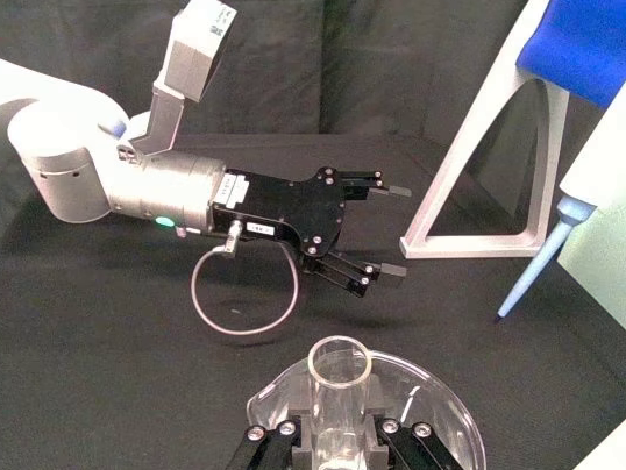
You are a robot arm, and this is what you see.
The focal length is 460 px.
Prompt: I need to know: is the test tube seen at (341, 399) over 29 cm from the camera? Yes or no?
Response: no

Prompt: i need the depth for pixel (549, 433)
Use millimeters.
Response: I'd estimate 335 mm.

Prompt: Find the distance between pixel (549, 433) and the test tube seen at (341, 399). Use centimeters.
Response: I get 27.5 cm.

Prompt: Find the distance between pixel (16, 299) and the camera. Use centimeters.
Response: Pixel (16, 299) sits about 39.7 cm away.

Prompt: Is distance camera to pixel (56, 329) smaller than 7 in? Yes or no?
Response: no

